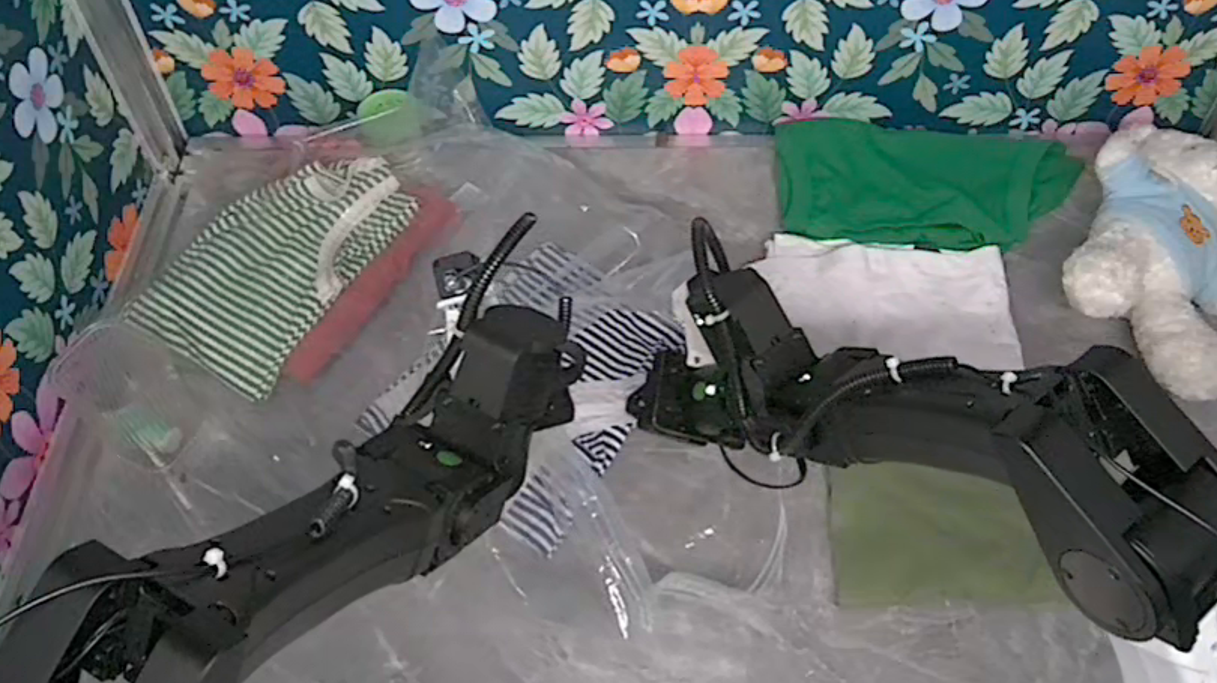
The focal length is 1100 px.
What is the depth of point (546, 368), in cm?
70.8
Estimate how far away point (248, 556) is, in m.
0.52
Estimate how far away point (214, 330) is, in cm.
102.3
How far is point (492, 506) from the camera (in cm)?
67.7
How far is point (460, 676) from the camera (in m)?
0.87
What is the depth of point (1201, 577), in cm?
54.9
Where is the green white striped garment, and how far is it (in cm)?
(238, 297), 103.9 cm
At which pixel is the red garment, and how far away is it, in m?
(386, 264), 1.062 m
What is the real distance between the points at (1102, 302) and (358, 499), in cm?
67.5
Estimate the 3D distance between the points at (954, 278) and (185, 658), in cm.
82.7
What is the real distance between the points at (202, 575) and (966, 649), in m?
0.62
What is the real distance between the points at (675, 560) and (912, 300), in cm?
34.7
